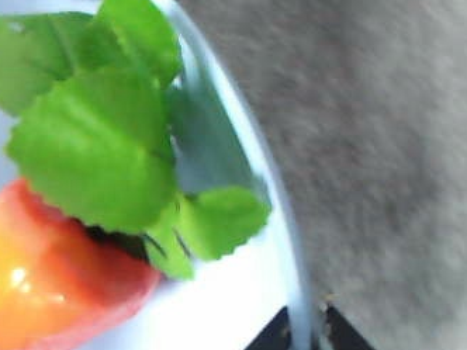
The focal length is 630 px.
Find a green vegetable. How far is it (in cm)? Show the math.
Location: (85, 79)
Endpoints: (42, 14), (194, 257)
Span in pixels = sqrt((194 - 42)**2 + (257 - 14)**2) = 287 px
Actual span ~ 5.7 cm
Depth = focal length * actual span / span in pixels = 630 * 5.7 / 287 = 12.5 cm
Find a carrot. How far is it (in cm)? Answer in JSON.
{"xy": [31, 287], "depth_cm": 14.6}
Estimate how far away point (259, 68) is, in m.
0.204
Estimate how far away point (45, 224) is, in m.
0.149
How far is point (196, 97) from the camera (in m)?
0.139
